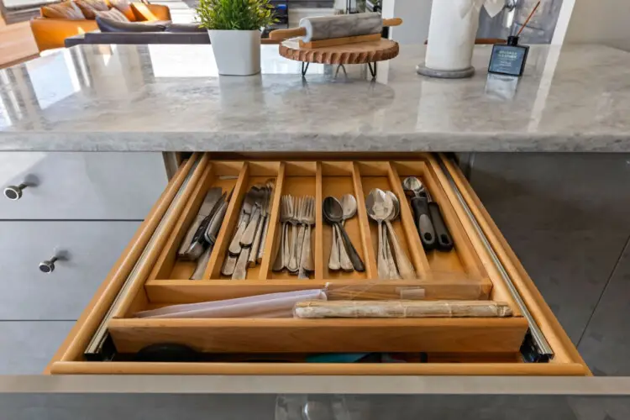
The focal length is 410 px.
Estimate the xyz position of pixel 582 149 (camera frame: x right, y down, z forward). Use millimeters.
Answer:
(511, -116, 778)

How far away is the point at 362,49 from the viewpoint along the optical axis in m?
1.03

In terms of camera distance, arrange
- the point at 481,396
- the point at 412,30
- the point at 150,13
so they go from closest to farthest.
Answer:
the point at 481,396
the point at 412,30
the point at 150,13

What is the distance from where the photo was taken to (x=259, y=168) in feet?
2.96

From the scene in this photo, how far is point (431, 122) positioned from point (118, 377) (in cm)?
70

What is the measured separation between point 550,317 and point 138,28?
4.69m

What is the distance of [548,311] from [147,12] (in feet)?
25.9

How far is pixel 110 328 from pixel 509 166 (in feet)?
2.49

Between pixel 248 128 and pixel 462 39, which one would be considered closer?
pixel 248 128

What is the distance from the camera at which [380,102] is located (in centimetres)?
95

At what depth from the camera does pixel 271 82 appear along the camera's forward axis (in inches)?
43.6

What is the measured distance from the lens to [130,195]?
0.87 meters

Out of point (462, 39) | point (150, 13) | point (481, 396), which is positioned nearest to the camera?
point (481, 396)

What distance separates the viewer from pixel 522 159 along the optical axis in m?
0.82

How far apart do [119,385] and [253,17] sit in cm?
96

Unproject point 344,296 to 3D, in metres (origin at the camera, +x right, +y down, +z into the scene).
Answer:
(0.04, 0.12, 0.54)

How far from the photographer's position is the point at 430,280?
22.8 inches

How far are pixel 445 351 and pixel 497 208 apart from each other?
483 millimetres

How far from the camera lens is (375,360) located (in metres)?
0.52

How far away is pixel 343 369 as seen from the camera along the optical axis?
0.41 m

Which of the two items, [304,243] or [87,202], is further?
[87,202]

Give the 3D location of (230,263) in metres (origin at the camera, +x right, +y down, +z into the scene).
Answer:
(-0.14, 0.09, 0.66)

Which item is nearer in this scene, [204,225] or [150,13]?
[204,225]
